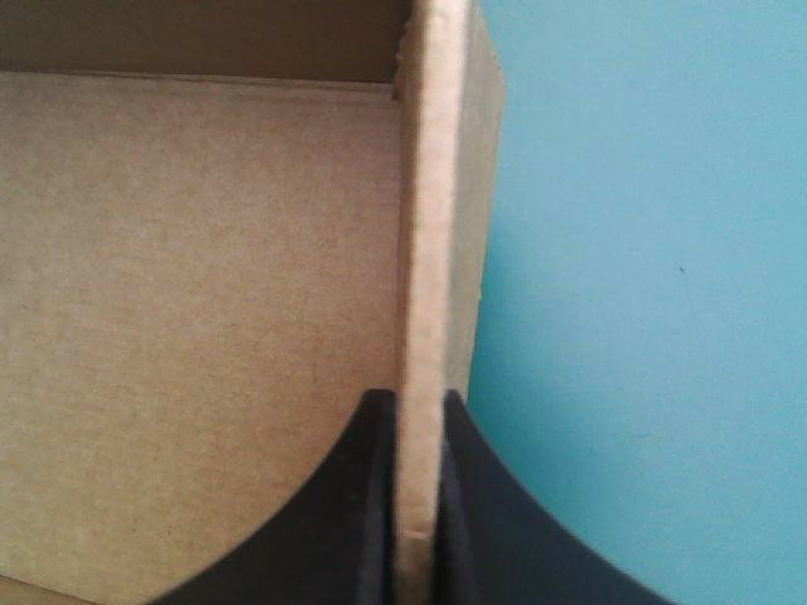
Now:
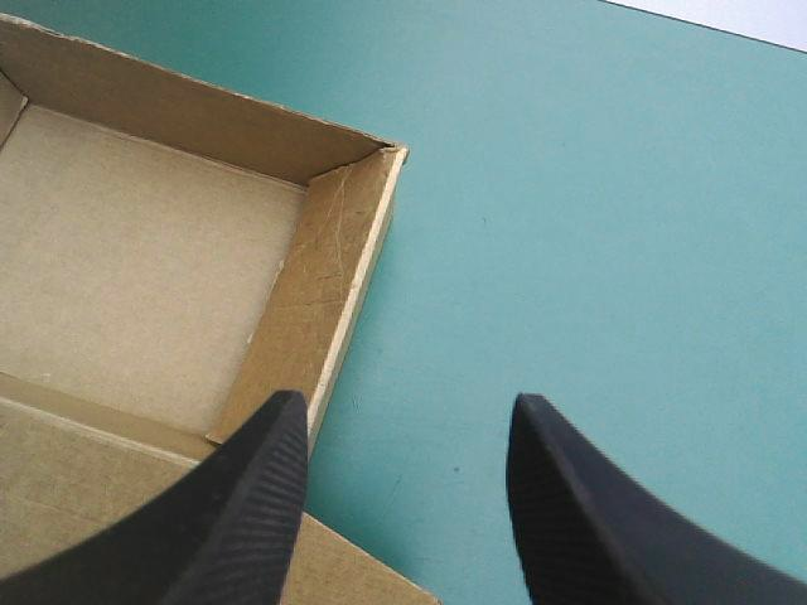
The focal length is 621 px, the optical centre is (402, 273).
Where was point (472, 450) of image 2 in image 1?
out of view
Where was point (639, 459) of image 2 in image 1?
out of view
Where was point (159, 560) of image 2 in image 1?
on the gripper
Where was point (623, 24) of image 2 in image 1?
out of view
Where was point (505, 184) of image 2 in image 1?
[757, 190]
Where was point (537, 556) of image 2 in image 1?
on the gripper
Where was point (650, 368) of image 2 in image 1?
out of view
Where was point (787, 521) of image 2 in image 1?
out of view
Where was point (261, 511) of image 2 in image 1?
on the gripper
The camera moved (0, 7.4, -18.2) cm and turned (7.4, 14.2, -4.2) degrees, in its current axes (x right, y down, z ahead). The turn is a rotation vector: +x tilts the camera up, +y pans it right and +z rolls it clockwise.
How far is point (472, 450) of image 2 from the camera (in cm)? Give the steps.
Same point in image 1: out of view, so can't triangulate
Depth by eye: about 39.8 cm
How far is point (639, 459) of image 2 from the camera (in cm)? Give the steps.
Same point in image 1: out of view, so can't triangulate
Depth by eye: about 40.2 cm
